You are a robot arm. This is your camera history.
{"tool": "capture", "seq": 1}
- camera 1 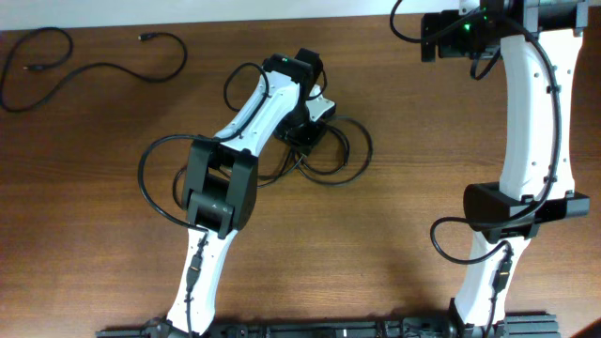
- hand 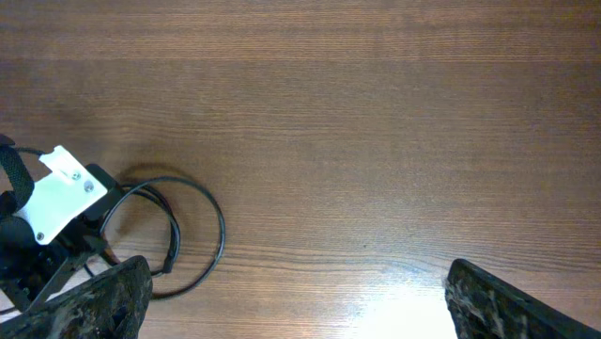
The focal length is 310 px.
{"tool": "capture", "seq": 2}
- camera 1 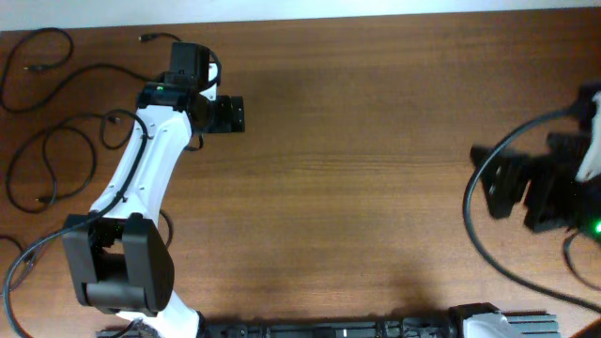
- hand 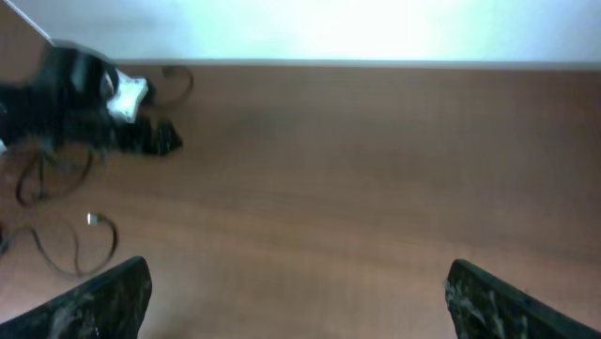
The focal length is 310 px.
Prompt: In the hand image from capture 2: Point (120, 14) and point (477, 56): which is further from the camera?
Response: point (120, 14)

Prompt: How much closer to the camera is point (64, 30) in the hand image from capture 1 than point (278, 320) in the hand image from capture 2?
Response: 12.7 centimetres

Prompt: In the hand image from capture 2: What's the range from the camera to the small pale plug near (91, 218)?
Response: 69.8 centimetres

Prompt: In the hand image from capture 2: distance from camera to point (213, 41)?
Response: 80.9 centimetres

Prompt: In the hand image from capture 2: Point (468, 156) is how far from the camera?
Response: 59.5 centimetres

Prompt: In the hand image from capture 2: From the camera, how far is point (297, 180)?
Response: 64.2 centimetres

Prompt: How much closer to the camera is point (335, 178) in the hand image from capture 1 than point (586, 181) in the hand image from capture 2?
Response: 13.1 centimetres

